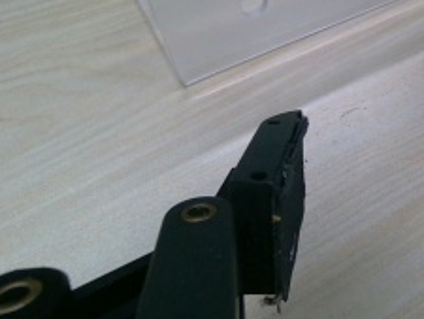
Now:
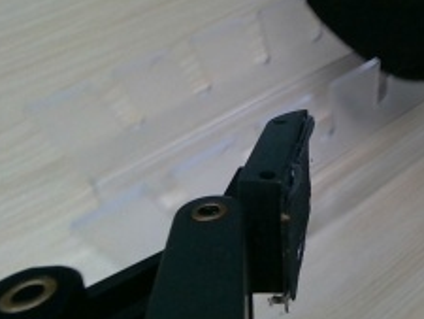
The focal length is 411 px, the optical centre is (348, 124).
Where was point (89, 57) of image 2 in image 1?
out of view
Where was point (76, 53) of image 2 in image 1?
out of view
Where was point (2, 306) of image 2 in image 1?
on the gripper
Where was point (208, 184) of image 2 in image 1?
out of view
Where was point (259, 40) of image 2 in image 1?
out of view
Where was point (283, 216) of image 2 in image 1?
on the gripper
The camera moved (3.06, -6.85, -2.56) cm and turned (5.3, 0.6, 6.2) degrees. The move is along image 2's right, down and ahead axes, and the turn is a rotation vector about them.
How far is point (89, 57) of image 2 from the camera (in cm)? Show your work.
Same point in image 1: out of view, so can't triangulate
Estimated depth ≈ 28.5 cm
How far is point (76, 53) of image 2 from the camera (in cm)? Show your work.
Same point in image 1: out of view, so can't triangulate
Estimated depth ≈ 28.6 cm
